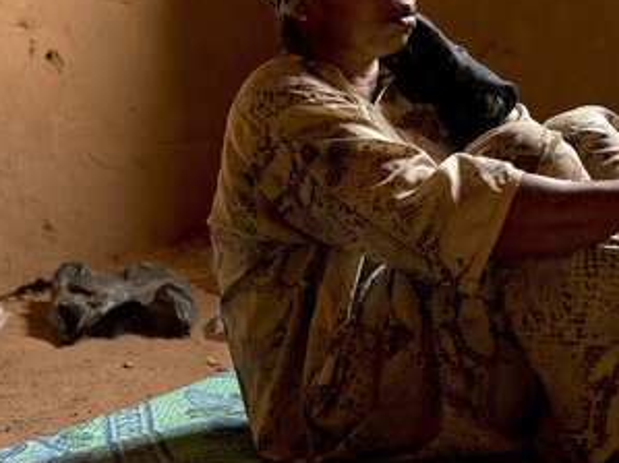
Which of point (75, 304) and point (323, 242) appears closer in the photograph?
point (323, 242)

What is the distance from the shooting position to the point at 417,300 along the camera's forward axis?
2.14m

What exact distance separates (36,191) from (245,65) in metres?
1.30

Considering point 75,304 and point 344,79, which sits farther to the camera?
point 75,304

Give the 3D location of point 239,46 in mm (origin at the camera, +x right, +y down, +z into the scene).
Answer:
(-320, -846, 5306)

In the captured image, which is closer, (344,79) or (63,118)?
(344,79)

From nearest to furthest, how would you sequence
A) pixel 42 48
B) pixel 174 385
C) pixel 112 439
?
1. pixel 112 439
2. pixel 174 385
3. pixel 42 48

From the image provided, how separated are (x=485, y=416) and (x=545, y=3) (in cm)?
295

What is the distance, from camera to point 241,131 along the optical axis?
2.20 m

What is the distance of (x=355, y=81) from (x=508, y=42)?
8.88 ft

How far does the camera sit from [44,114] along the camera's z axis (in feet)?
14.7

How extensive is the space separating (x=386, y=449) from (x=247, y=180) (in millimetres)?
579

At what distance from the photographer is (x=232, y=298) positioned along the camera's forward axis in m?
2.36

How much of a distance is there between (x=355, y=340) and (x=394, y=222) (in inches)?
12.4

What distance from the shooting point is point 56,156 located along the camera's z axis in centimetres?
453

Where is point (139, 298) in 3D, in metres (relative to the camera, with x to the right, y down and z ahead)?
(-0.59, 0.23, 4.10)

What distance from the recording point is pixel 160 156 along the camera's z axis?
498cm

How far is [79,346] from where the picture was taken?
13.0ft

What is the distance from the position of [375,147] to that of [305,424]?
1.97 feet

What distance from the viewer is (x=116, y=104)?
15.6 feet

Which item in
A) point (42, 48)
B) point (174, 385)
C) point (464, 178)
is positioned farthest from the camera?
point (42, 48)

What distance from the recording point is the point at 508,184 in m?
1.91

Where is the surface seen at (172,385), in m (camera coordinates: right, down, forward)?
(-0.41, 0.47, 3.55)
